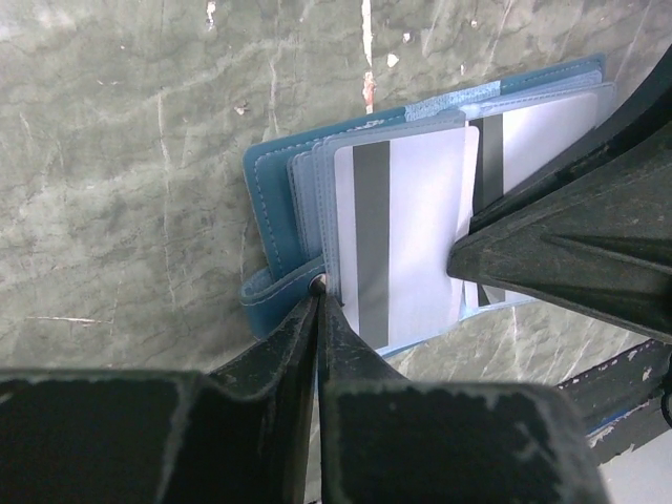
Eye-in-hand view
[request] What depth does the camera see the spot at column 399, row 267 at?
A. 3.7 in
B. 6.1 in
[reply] B
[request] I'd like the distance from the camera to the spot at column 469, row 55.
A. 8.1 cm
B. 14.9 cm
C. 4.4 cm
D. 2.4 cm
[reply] B
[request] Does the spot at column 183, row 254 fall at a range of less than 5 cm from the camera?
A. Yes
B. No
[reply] B
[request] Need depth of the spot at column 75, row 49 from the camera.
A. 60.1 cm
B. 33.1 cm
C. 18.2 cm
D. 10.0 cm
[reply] D
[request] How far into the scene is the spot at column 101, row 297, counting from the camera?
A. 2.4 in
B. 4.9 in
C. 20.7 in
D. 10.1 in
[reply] B
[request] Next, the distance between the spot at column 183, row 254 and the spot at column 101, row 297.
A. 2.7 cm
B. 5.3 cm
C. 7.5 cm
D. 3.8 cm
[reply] A
